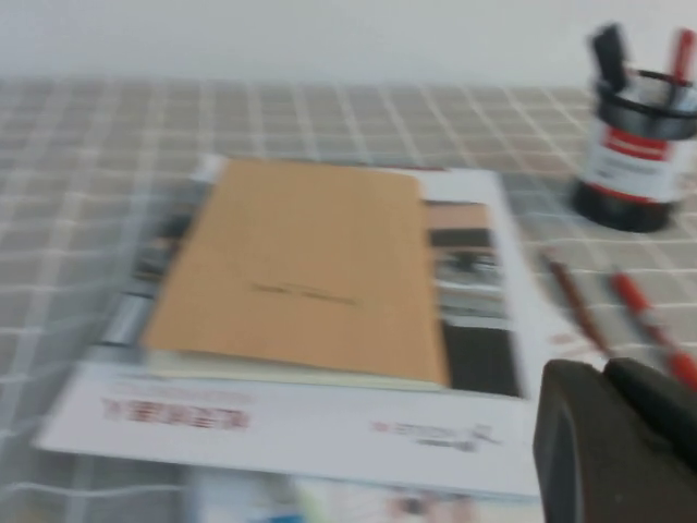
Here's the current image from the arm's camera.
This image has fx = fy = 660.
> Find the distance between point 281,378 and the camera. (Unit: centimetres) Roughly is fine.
About 31cm.
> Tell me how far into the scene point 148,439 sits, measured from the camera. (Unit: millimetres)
It's roughly 282mm from the lens.
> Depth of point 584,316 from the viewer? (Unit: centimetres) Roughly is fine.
Roughly 41cm from the viewpoint.
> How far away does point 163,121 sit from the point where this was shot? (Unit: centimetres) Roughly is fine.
62cm from the camera.
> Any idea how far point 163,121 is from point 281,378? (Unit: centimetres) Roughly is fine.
The distance is about 39cm.
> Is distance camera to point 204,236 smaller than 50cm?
Yep.
